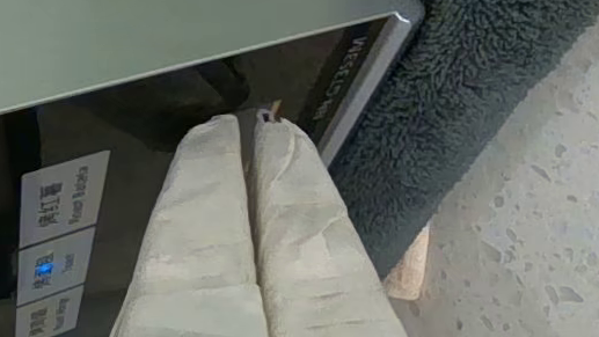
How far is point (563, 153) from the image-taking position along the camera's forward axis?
141mm

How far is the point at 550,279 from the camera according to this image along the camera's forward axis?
0.492 feet

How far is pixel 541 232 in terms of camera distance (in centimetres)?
14.9

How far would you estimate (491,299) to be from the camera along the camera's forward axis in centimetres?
16.4

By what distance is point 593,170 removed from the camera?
137 millimetres

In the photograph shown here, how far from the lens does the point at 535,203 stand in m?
0.148
